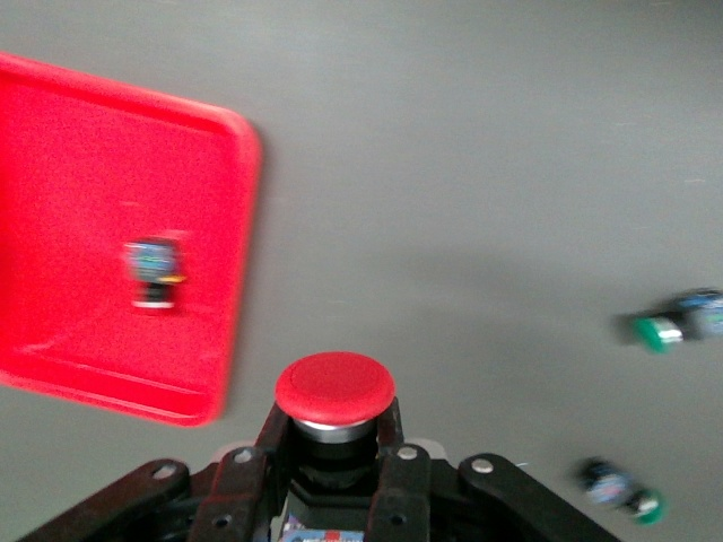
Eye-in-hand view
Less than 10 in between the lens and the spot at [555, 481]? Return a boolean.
False
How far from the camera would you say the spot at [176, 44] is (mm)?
380 mm
